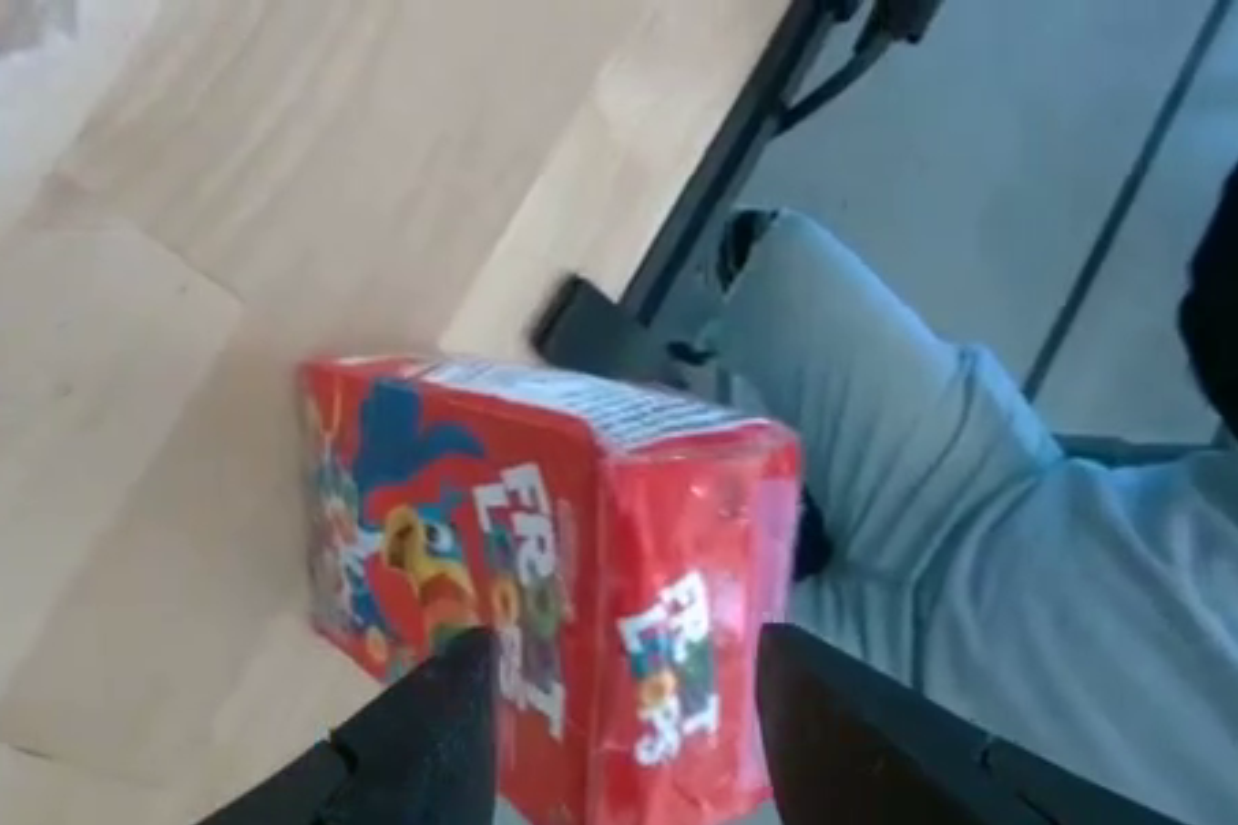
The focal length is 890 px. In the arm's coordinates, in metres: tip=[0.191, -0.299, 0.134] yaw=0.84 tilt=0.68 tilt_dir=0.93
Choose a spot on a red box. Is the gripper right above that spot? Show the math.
Red box: pixel (547, 504)
Going straight down, the gripper lands at: (222, 447)
Error right in the image: about 0.019 m
Error up in the image: about 0.007 m, after correcting for the viewing angle (in raw pixels, the point is below the landing spot)
Image right, in the arm's axes = (cos(yaw), sin(yaw)) = (cos(0.84), sin(0.84)) = (0.667, 0.745)
Image up, in the arm's axes = (-sin(yaw), cos(yaw)) = (-0.745, 0.667)
Move = error right * image right + error up * image up = 0.019 * (0.667, 0.745) + 0.007 * (-0.745, 0.667) = (0.007, 0.019) m
New position = tip + move = (0.191, -0.299) + (0.007, 0.019) = (0.198, -0.280) m
Length of the move = sqrt(0.007^2 + 0.019^2) = 0.02025 m
Lined up (within 0.02 m)? 0.02025 >= 0.02, so no
